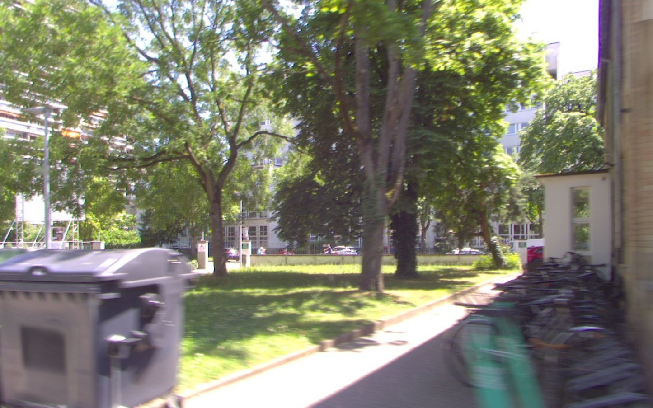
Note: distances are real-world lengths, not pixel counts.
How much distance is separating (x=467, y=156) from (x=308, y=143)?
6747mm

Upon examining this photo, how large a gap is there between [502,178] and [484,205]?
5.67ft

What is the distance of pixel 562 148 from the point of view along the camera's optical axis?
31214mm

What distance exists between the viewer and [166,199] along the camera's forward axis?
23.3 meters

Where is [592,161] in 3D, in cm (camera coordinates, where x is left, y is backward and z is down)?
(-1953, -3332, -297)

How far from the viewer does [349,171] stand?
62.5ft

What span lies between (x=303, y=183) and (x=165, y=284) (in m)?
16.4

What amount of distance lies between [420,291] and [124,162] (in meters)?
12.3

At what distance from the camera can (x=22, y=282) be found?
10.3ft

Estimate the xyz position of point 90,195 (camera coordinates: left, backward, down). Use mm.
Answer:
(8976, -16763, -315)

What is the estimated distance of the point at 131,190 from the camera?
21103 mm

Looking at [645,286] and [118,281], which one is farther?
[645,286]

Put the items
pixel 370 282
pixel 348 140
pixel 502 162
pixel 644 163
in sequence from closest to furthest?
pixel 644 163, pixel 370 282, pixel 348 140, pixel 502 162

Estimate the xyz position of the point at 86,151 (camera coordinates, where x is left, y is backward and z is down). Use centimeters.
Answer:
(811, -1498, -170)

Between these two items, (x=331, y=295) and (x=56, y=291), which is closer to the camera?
(x=56, y=291)

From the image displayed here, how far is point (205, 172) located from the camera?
1707 cm

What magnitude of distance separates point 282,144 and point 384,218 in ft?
40.2

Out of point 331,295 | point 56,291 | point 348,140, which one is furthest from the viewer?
point 348,140

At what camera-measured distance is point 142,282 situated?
326 cm

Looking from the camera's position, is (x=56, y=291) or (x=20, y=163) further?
(x=20, y=163)

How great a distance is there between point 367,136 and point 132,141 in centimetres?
895

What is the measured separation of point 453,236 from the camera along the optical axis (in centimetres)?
2401

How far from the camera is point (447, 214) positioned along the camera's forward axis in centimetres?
2251
